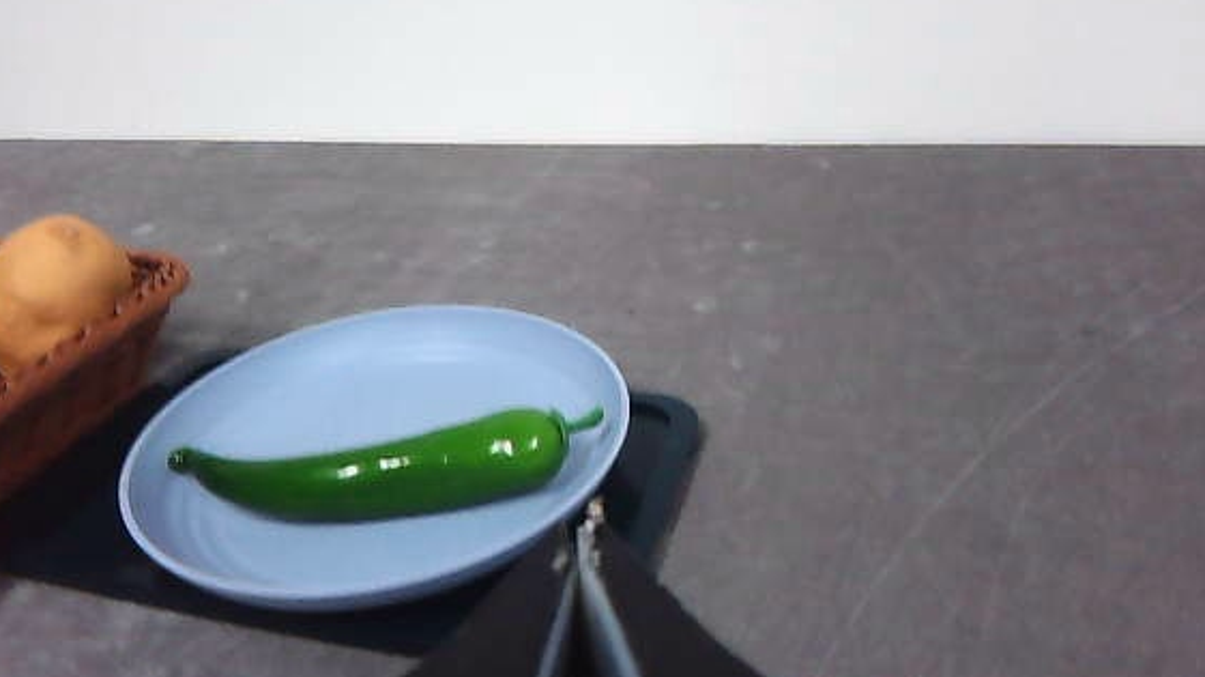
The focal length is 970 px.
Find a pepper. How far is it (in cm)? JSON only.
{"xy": [497, 456], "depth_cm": 36.2}
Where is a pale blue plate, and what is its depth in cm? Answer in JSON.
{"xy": [368, 377], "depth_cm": 45.8}
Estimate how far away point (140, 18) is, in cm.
79.7
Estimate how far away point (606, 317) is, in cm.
52.1
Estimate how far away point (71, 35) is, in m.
0.817
